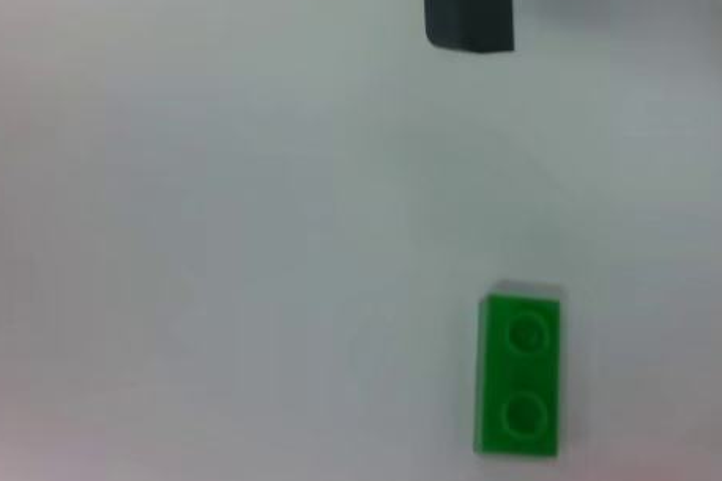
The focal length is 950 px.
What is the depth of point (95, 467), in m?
0.19
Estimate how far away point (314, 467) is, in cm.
19.4
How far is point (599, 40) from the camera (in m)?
0.22
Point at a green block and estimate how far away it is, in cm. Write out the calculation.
Location: (521, 374)
Edges: (516, 456), (521, 282)
Size in the image = √((521 − 516)² + (456 − 282)²) = 174 px
Real size ≈ 3.6 cm
Distance = focal length × real size ÷ size in the image = 950 × 3.6 ÷ 174 = 19.7 cm
